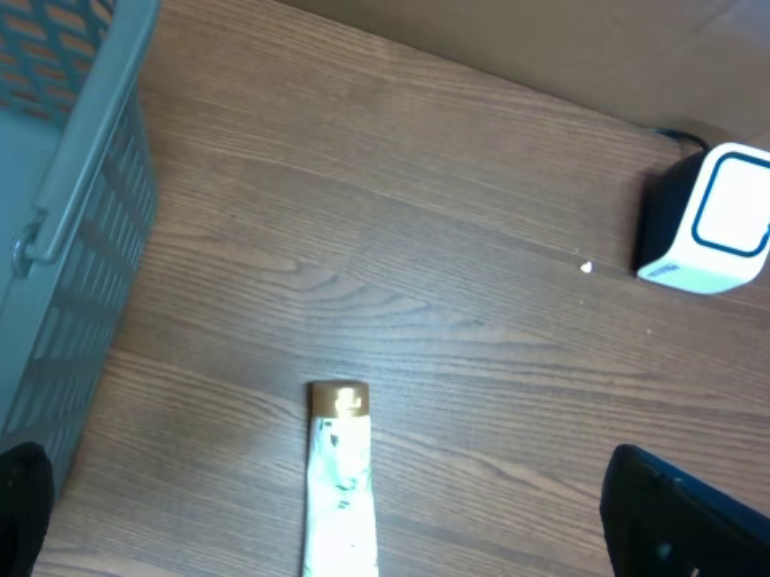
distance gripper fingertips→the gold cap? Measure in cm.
about 34.0 cm
